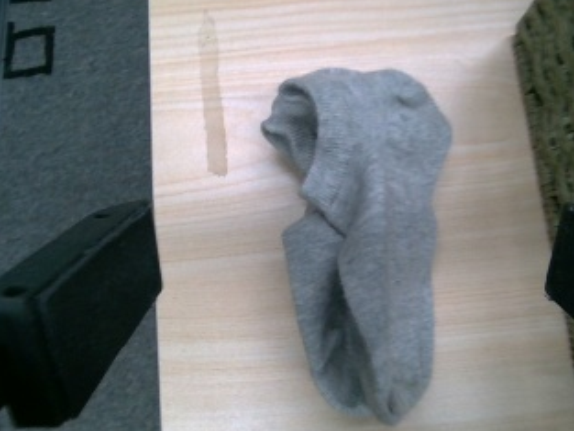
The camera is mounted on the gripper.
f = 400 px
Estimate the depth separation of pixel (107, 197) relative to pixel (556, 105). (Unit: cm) 71.8
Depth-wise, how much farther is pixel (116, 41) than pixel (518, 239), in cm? 77.2
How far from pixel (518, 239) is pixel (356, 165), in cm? 8.6
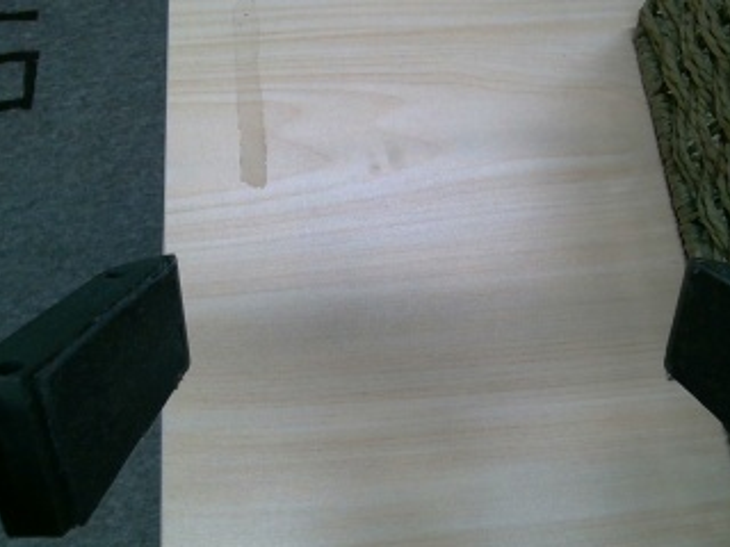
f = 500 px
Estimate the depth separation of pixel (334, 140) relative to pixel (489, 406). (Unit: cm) 2.5
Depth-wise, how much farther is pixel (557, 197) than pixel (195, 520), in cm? 2.3
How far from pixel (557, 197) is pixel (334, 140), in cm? 8.5
